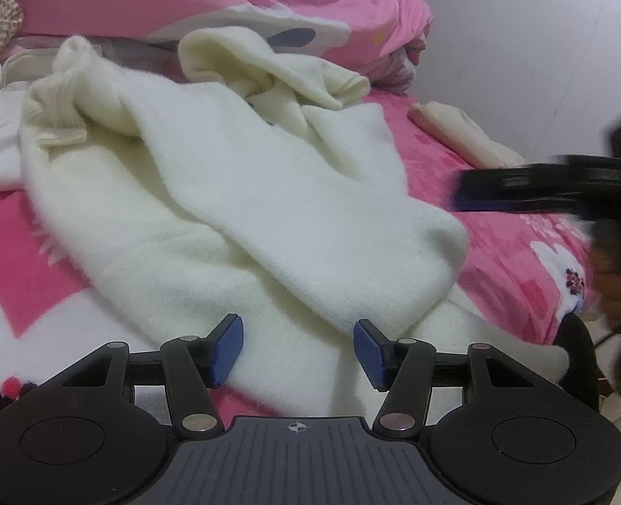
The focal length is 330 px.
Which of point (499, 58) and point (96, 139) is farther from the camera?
point (499, 58)

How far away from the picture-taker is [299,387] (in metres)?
0.14

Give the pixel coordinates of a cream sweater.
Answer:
(226, 203)

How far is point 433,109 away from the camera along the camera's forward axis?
0.66m

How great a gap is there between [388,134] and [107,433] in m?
0.45

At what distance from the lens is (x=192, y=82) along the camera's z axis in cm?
35.6

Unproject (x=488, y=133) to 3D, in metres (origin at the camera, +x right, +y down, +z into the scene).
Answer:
(0.887, -0.585, 1.427)

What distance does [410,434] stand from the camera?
60mm

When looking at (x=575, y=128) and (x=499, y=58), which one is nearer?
(x=575, y=128)

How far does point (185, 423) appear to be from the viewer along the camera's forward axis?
0.06m

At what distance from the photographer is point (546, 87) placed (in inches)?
44.27

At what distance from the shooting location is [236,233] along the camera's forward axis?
17.0 cm

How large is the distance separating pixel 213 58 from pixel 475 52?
5.389 ft

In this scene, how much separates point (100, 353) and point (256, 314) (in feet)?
0.27

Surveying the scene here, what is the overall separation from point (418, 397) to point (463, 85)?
1.85 metres

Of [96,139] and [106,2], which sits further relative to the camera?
[106,2]

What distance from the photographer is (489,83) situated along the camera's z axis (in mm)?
1359

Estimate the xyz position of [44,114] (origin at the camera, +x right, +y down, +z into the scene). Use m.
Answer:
(-0.181, -0.095, 0.162)
